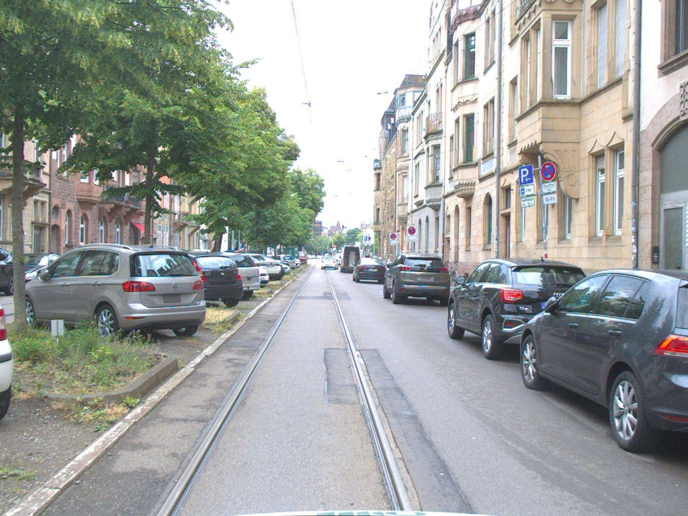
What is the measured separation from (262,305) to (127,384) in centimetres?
1251

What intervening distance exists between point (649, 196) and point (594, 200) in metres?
2.94

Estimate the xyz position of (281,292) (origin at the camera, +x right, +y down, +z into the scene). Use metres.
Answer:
(-2.43, 1.26, 26.72)

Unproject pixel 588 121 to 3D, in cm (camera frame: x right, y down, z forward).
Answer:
(635, -338, 1808)

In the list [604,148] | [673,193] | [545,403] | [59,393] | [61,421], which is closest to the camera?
[61,421]

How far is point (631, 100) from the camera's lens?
1572cm

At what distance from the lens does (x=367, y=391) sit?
25.9 ft

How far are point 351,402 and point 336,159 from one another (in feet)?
147

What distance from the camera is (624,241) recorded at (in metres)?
16.0

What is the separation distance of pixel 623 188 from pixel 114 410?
13434 millimetres

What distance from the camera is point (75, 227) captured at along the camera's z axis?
1666 inches

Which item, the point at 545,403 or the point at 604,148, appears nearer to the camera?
the point at 545,403

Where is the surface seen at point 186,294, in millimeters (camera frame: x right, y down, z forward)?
(-2663, 592, 11699)

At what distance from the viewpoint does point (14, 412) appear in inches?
239

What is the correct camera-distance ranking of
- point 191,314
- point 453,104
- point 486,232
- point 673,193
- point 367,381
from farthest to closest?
point 453,104
point 486,232
point 673,193
point 191,314
point 367,381

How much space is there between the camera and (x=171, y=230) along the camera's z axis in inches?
2732

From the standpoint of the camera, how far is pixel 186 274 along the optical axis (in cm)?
1166

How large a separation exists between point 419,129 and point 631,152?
1374 inches

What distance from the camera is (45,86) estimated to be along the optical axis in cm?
913

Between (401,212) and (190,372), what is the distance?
48.1 metres

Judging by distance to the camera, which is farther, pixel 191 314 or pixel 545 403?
pixel 191 314

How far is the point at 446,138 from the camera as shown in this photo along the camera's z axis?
3881 cm

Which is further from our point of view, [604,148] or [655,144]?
[604,148]
